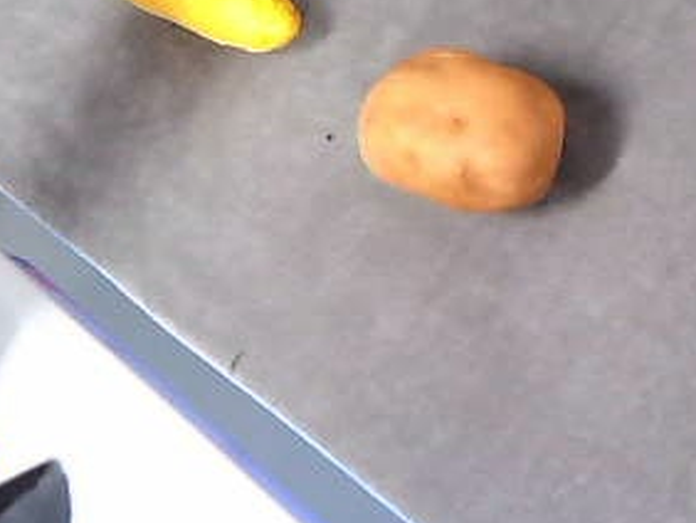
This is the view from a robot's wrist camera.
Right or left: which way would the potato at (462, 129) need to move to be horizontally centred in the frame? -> left
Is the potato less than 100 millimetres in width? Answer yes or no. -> yes
